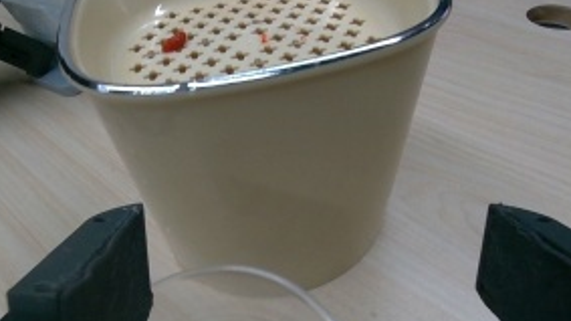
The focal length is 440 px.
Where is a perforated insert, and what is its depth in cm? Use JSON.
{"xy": [269, 29], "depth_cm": 20.1}
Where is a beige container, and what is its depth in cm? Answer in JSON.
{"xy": [247, 59], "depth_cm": 18.4}
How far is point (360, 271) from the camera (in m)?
0.229
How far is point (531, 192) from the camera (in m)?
0.256
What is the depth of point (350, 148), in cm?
16.4
